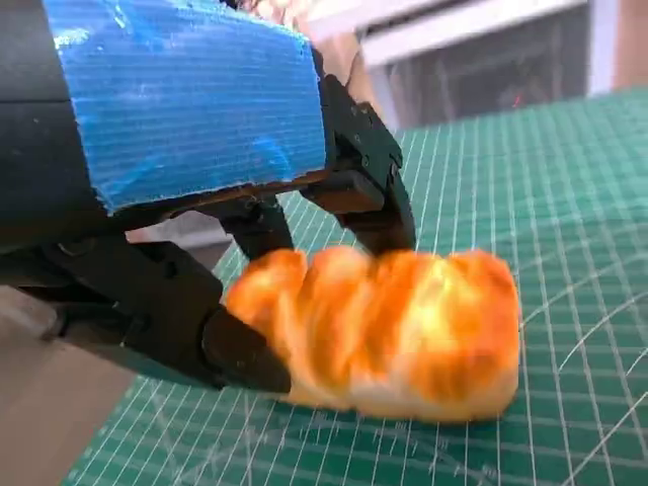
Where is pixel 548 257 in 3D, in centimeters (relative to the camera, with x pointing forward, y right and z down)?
(17.9, 10.2, 0.6)

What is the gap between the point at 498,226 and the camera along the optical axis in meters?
0.207

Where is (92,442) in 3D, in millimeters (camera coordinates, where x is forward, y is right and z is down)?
(181, -106, 91)

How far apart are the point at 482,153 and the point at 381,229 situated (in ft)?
0.501

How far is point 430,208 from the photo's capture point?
9.44 inches

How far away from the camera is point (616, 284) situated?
0.513ft

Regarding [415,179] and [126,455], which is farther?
[415,179]

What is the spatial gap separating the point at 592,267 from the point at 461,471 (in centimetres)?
10.3

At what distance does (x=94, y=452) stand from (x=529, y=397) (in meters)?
0.183

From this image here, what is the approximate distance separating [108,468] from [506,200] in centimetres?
23.5

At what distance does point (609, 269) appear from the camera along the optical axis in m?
0.163

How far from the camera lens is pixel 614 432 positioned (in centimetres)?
11.7

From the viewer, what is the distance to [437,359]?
12.1 cm

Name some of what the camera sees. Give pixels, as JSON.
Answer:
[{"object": "braided bread loaf", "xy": [390, 334]}]

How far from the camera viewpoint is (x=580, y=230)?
186 millimetres

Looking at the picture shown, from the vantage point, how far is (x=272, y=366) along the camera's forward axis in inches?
4.81
